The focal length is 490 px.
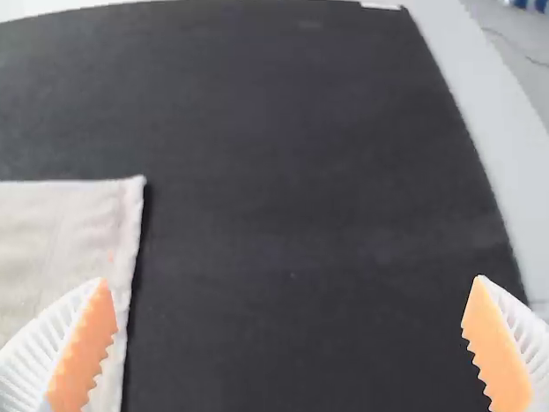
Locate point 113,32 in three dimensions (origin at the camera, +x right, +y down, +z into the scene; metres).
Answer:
(-0.253, -0.273, 0.675)

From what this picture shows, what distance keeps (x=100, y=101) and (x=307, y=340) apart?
38.9 cm

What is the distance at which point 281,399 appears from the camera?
1.034 ft

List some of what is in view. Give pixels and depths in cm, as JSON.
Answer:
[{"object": "towel", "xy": [61, 231], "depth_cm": 40.7}]

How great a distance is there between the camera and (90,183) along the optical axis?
0.45 m

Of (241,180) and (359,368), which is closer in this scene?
(359,368)

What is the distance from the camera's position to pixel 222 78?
1.902ft

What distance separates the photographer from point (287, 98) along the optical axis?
553 millimetres

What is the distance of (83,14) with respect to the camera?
725 mm

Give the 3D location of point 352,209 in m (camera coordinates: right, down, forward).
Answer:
(0.070, 0.003, 0.435)

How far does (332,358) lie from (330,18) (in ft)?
1.75

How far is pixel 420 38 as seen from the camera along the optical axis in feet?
2.20

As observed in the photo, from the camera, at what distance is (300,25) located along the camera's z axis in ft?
2.22

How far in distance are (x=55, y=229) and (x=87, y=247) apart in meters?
0.04

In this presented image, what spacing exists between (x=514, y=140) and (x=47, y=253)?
0.52m

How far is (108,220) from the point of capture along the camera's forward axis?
417 mm

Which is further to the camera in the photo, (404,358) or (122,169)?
(122,169)

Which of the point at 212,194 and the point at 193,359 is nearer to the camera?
the point at 193,359
